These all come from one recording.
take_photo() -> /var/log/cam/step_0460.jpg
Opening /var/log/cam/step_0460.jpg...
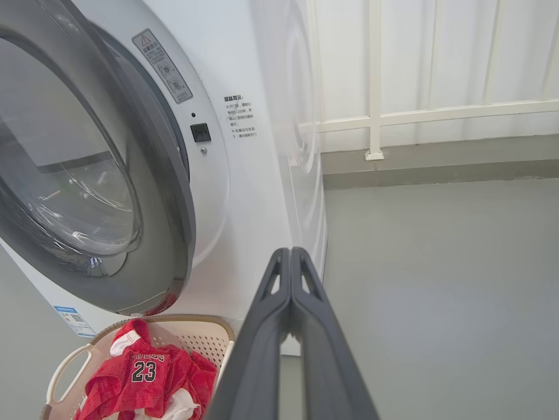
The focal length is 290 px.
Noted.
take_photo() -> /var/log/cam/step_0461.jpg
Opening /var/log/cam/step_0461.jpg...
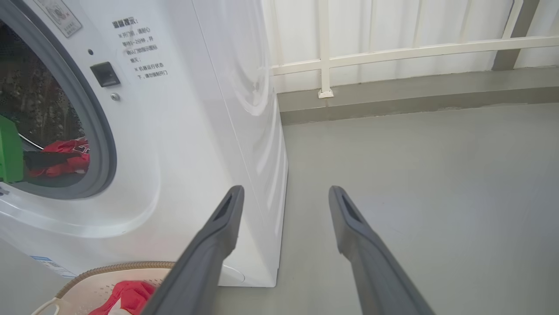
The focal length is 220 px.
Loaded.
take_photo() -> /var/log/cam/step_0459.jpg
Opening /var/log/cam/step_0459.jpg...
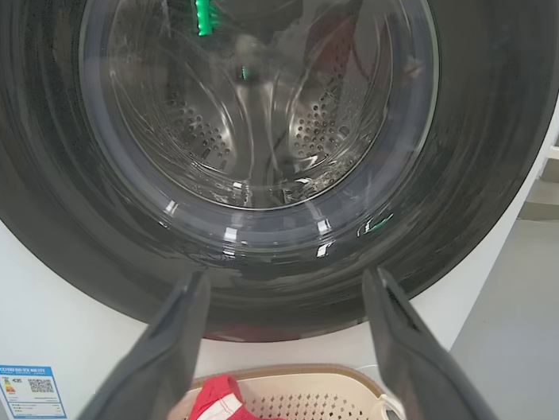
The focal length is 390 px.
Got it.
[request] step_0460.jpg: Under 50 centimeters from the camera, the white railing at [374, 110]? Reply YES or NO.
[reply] NO
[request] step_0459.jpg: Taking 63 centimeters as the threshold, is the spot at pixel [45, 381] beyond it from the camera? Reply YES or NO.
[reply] NO
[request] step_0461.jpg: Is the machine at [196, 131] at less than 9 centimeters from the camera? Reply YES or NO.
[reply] NO
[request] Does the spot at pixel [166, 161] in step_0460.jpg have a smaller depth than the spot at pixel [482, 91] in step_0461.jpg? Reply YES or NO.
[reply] YES
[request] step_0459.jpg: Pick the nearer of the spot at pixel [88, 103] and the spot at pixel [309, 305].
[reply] the spot at pixel [88, 103]
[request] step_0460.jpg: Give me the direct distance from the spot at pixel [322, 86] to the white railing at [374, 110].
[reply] 20.1 centimeters
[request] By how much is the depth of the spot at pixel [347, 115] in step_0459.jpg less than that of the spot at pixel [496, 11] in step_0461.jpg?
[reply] 38.8 centimeters
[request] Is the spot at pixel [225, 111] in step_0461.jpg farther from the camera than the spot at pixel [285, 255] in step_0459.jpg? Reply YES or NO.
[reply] NO
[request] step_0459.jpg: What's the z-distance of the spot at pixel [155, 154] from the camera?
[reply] 35.6 centimeters
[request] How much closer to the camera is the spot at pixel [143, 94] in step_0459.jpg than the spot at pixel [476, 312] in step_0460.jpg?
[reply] 22.9 centimeters
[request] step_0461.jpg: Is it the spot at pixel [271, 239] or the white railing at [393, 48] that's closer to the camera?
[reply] the spot at pixel [271, 239]
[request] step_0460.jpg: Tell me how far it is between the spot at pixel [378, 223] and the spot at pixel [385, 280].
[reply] 23.6 centimeters
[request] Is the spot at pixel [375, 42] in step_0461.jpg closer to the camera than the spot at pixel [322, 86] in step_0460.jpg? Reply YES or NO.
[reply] YES
